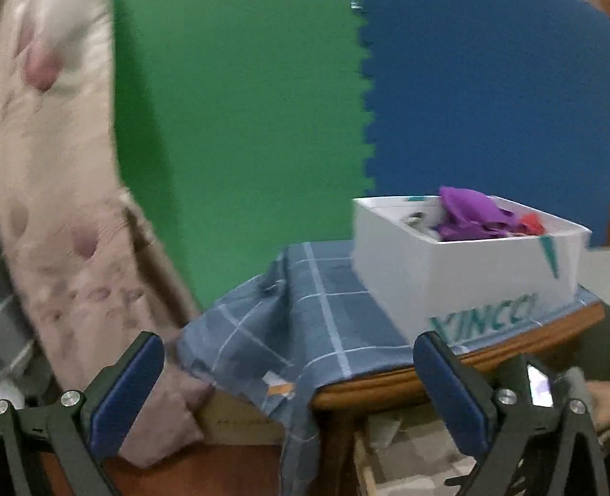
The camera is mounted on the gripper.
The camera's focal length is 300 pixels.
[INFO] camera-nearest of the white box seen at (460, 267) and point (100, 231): the white box seen at (460, 267)
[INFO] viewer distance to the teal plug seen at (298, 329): not found
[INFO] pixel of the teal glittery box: not in the image
